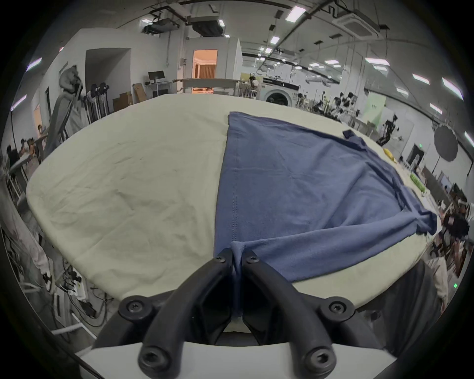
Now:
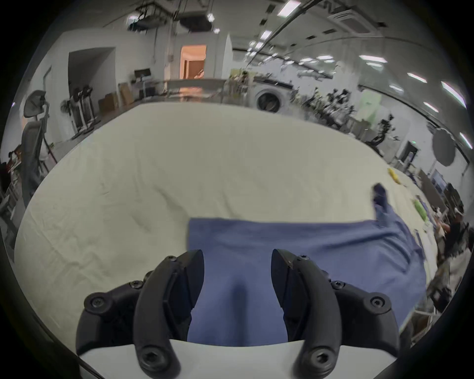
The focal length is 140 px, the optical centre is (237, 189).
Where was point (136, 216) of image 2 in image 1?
[187, 123]
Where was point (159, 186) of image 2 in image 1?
[201, 117]
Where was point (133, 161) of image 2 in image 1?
[177, 111]
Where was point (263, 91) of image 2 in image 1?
[271, 91]
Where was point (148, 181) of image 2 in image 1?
[193, 116]
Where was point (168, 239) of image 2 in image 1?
[211, 129]
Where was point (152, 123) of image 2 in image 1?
[183, 100]
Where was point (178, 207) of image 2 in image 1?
[216, 122]
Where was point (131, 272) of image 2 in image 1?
[183, 137]
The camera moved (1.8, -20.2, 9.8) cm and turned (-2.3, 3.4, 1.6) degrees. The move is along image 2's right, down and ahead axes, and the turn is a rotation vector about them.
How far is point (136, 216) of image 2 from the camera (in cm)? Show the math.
Match in image 1: (187, 123)
Lens distortion: too large to triangulate
Estimated depth: about 17.7 cm
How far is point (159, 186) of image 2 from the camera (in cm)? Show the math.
Match in image 1: (201, 117)
Lens distortion: too large to triangulate
Estimated depth: about 22.8 cm
